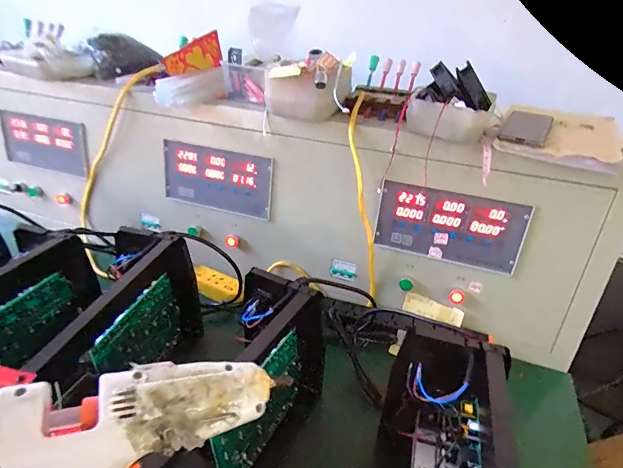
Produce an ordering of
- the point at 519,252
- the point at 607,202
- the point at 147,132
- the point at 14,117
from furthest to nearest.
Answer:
1. the point at 14,117
2. the point at 147,132
3. the point at 519,252
4. the point at 607,202

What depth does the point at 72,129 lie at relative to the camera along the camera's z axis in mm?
1004

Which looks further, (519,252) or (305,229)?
(305,229)

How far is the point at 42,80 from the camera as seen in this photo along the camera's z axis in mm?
1027

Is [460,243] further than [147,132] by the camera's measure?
No

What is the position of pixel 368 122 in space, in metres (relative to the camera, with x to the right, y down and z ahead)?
(0.117, -0.228, 0.799)

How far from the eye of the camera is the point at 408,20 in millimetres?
1393

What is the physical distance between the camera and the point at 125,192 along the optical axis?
1049mm

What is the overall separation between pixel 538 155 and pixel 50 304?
859 mm

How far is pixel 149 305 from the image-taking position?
67.3cm

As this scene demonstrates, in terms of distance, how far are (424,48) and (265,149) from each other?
3.287 ft

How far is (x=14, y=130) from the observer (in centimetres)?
110.8

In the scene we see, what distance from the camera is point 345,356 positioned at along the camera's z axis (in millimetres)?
739

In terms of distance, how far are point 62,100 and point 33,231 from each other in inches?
19.39

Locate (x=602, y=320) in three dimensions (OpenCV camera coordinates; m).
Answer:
(1.188, 0.351, 1.548)

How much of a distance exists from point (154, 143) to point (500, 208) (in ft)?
2.474

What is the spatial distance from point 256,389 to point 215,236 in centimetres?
68.7

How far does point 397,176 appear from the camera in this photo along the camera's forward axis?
741mm

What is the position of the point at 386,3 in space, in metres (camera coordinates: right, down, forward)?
(0.249, -0.762, 1.303)

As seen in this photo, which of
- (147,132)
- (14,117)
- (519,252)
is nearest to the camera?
(519,252)

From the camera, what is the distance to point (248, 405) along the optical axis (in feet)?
0.870

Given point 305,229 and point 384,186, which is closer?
point 384,186

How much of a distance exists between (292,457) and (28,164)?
43.72 inches
